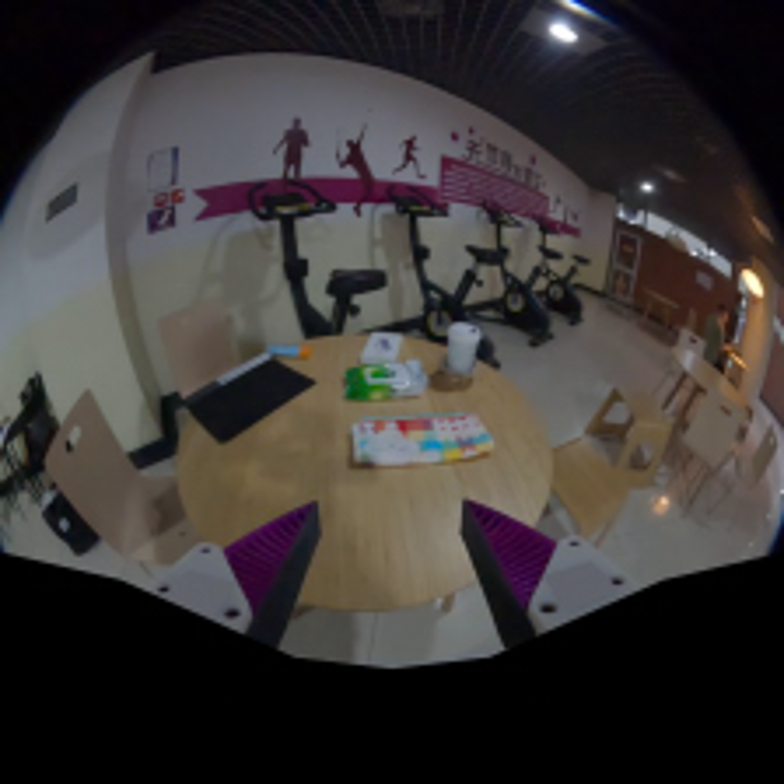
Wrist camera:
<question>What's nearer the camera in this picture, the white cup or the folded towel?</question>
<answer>the folded towel</answer>
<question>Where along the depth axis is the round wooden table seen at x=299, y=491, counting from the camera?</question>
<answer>52.7 cm</answer>
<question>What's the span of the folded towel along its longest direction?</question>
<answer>30.0 cm</answer>
